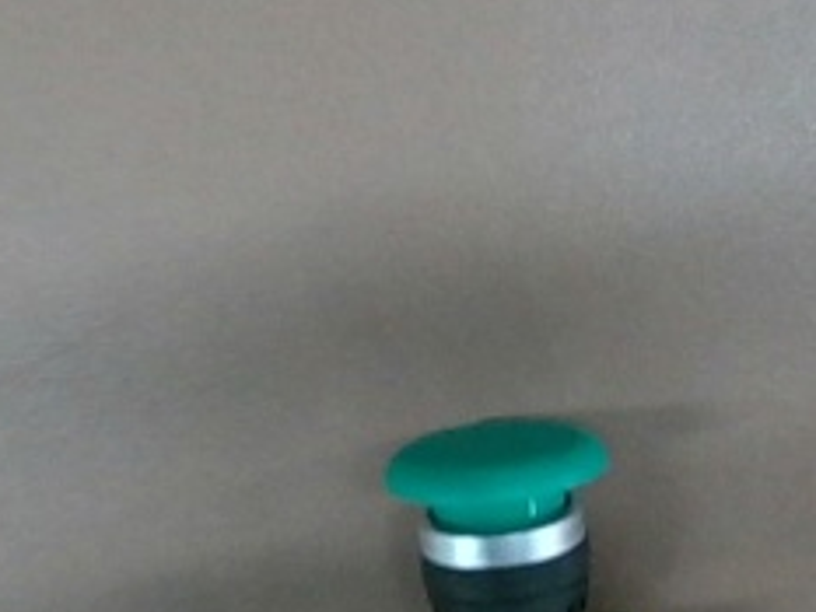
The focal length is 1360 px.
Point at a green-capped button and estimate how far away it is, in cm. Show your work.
Location: (495, 473)
Opposite edges: (395, 493), (606, 458)
Apparent size = sqrt((606 - 395)^2 + (493 - 458)^2) = 214 px
True size: about 3.8 cm
Distance from the camera = focal length * true size / apparent size = 1360 * 3.8 / 214 = 24.1 cm
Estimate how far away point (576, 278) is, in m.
0.254
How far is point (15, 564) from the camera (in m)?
0.276
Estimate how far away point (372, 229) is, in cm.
26.0
